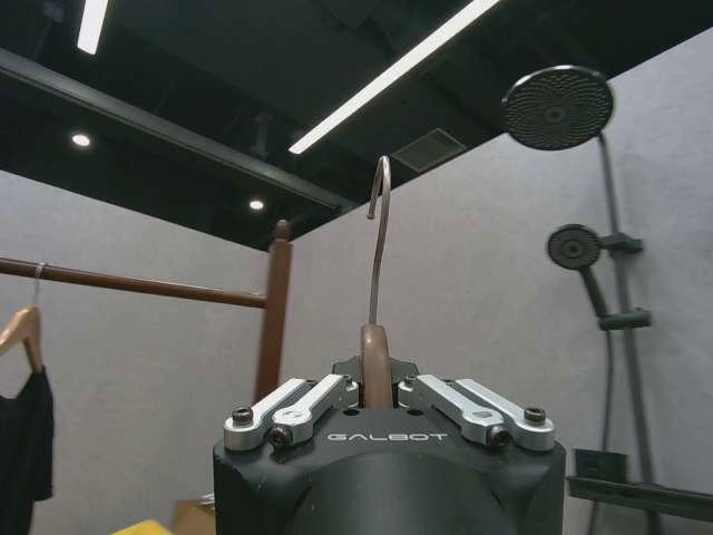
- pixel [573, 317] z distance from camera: 1.137m
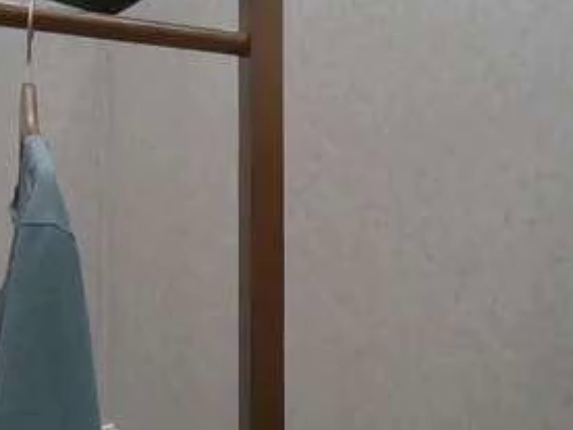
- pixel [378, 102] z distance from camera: 1.820m
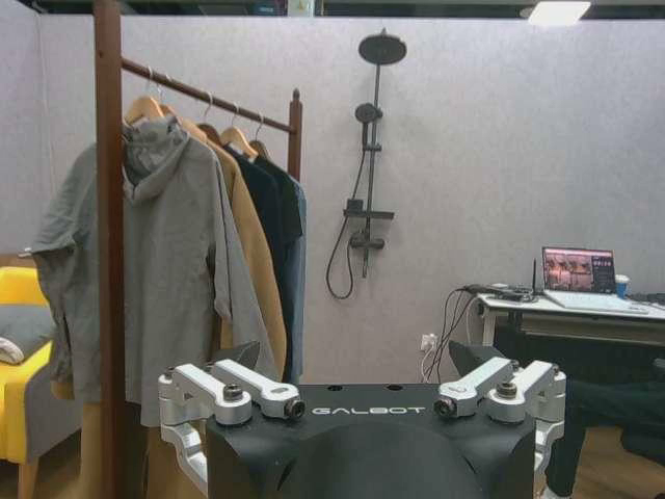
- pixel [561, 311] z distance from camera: 1.741m
